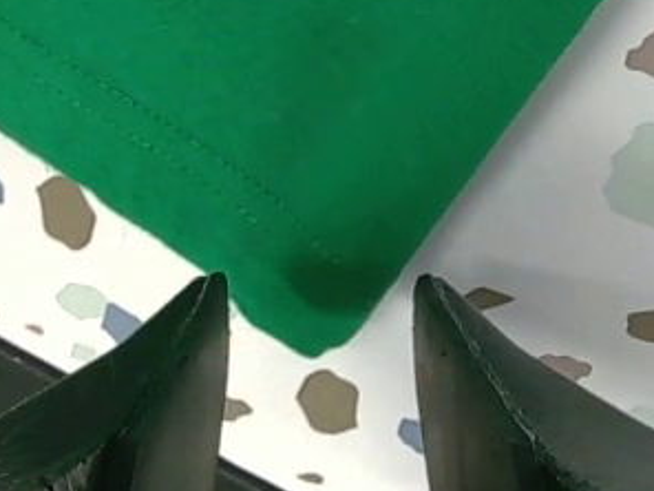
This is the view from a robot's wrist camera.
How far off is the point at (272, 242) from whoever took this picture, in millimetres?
Estimated at 162 mm.

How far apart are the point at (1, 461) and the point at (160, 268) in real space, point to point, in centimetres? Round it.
Somewhere around 12 cm.

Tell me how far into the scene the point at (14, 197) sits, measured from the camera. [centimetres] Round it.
I'd say 19 cm.

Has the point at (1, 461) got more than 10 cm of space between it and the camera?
Nope

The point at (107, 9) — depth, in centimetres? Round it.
Its depth is about 15 cm.

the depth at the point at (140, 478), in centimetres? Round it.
8 cm, roughly.

